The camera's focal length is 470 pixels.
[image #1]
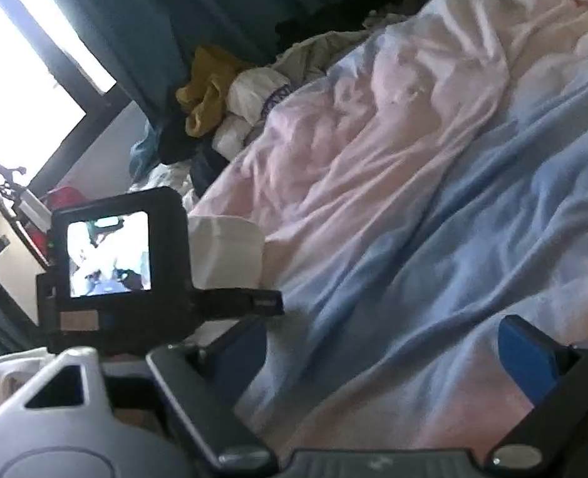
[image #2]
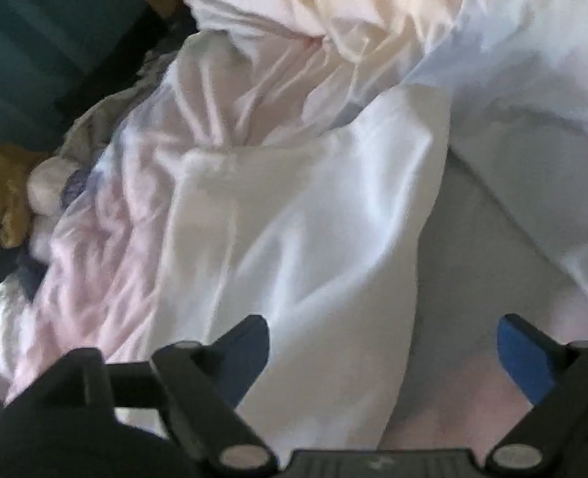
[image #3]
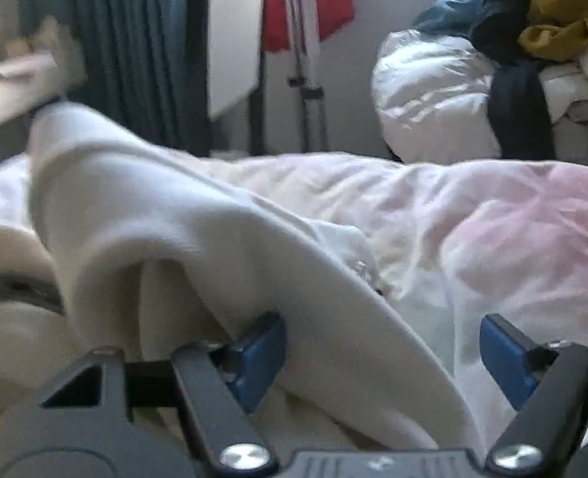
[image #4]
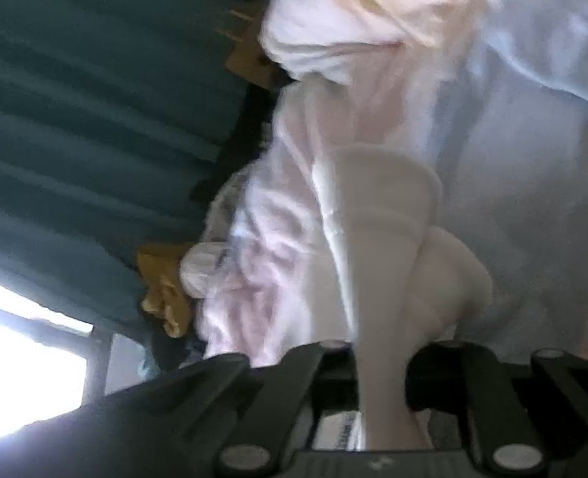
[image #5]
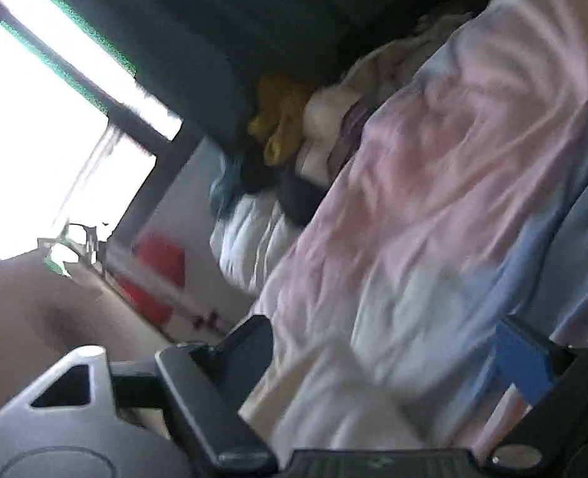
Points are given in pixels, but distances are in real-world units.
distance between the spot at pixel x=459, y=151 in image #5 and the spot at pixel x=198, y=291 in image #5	1346 mm
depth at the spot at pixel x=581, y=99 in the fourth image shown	188 mm
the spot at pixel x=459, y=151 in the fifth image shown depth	451 mm
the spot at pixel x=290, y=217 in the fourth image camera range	487 mm
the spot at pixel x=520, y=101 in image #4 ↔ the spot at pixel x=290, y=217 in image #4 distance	288 mm
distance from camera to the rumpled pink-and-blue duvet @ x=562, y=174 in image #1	264 mm
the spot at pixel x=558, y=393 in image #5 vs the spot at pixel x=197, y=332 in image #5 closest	The spot at pixel x=558, y=393 in image #5
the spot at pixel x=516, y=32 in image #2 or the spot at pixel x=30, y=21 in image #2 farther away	The spot at pixel x=30, y=21 in image #2
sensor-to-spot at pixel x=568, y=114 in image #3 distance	767 mm
